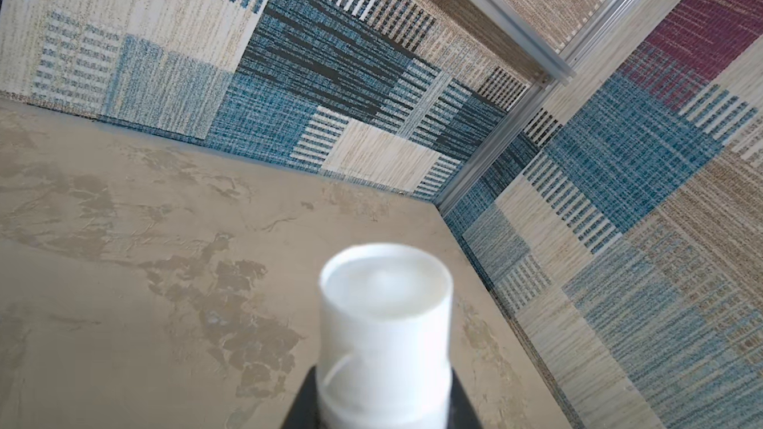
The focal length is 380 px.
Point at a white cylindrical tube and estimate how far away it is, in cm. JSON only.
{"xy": [386, 355], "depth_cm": 6.2}
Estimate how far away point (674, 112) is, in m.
0.63
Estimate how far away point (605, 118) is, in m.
0.71
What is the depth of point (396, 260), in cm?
7.3
